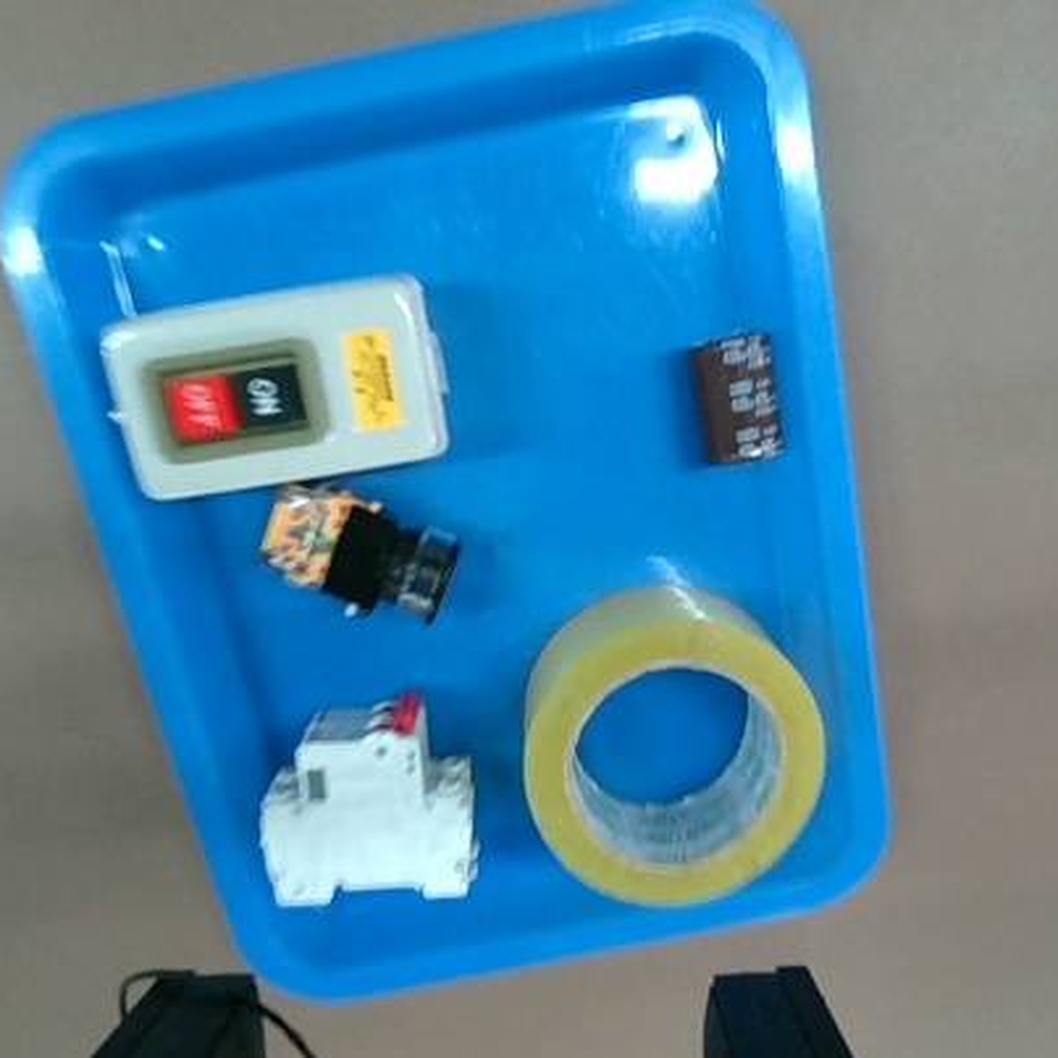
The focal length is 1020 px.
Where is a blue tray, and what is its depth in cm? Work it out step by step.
Location: (589, 182)
Opposite edges: (380, 56), (565, 956)
Size in the image = √((565 − 380)² + (956 − 56)²) = 919 px
Actual size ≈ 33.2 cm
Depth = focal length × actual size / size in the image = 1020 × 33.2 / 919 = 36.8 cm
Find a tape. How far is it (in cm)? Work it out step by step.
Location: (702, 846)
Opposite edges: (676, 586), (676, 904)
Size in the image = 904 − 586 = 318 px
Actual size ≈ 12.0 cm
Depth = focal length × actual size / size in the image = 1020 × 12.0 / 318 = 38.5 cm
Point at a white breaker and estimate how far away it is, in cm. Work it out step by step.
Location: (368, 812)
Opposite edges: (264, 804), (471, 792)
Size in the image = √((471 − 264)² + (804 − 792)²) = 207 px
Actual size ≈ 7.7 cm
Depth = focal length × actual size / size in the image = 1020 × 7.7 / 207 = 37.9 cm
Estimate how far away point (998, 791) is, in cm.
43.0
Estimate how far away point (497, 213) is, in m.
0.351
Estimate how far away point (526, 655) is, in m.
0.404
